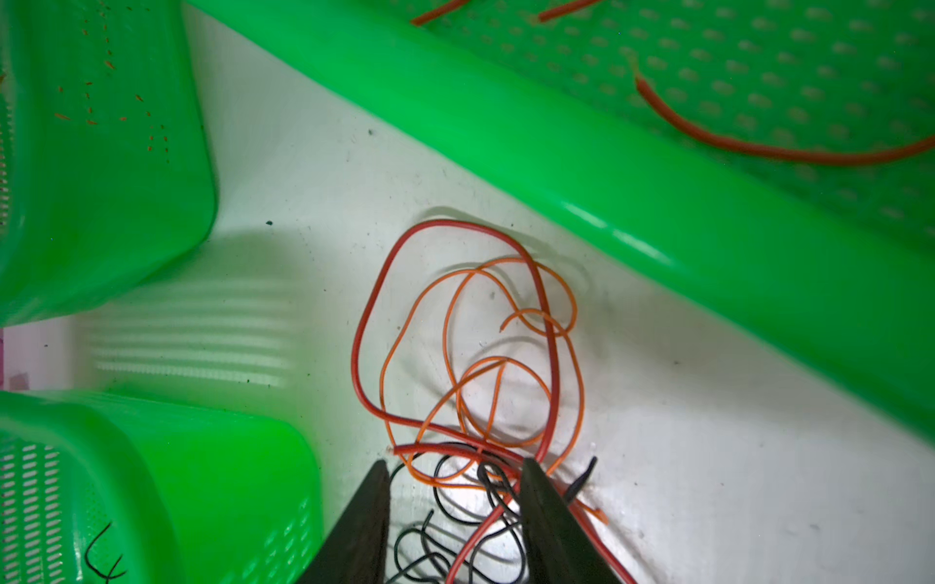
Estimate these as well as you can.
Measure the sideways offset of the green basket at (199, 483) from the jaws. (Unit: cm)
9.3 left

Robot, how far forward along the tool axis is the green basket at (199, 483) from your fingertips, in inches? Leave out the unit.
0.8

